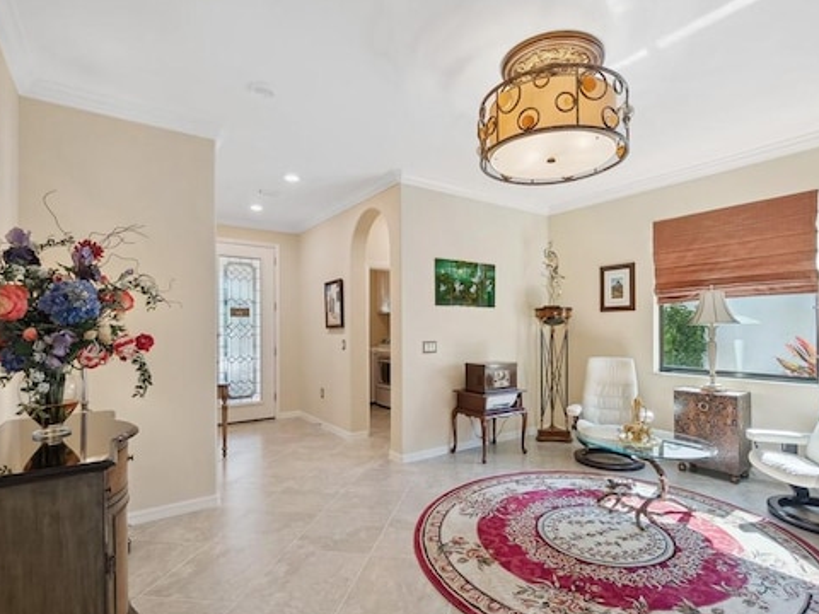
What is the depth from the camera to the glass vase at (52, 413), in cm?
163.1
